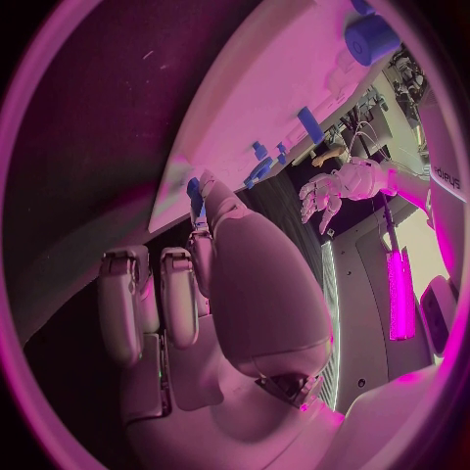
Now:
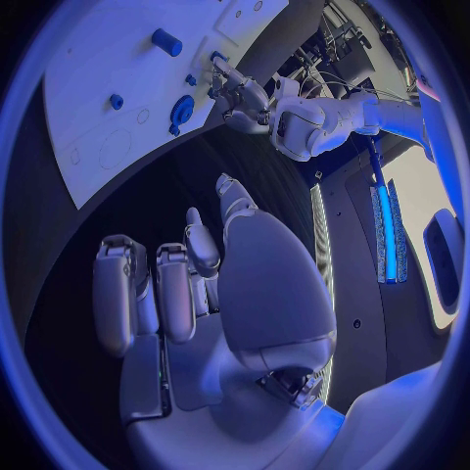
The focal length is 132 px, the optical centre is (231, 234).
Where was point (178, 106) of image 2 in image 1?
[262, 165]
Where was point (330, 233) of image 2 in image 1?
[339, 292]
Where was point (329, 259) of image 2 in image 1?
[337, 315]
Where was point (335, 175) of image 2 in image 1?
[346, 234]
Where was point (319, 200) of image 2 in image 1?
[330, 255]
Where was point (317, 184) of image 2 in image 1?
[329, 241]
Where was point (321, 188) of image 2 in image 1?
[332, 246]
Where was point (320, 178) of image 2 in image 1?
[332, 236]
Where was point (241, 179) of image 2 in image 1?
hidden
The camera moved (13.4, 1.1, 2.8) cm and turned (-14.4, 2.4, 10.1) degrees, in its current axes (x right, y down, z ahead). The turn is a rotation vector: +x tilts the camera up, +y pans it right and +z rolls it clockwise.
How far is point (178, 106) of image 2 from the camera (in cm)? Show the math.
In image 1: (262, 165)
Lens distortion: too large to triangulate
Depth: about 20.1 cm
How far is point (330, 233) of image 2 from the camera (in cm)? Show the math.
In image 1: (339, 292)
Lens distortion: too large to triangulate
Depth: about 150.3 cm
